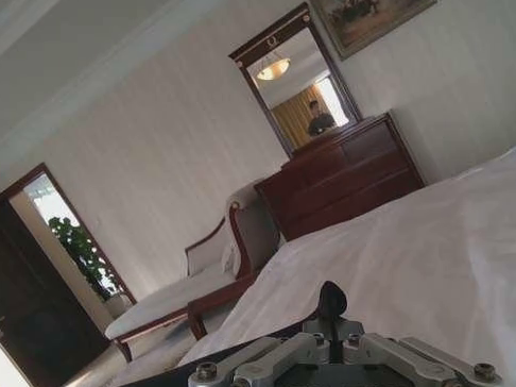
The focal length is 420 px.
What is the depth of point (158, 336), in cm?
409.8
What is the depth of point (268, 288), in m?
1.321
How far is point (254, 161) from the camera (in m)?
3.692
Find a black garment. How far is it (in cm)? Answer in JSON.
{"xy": [323, 122], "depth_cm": 342.1}
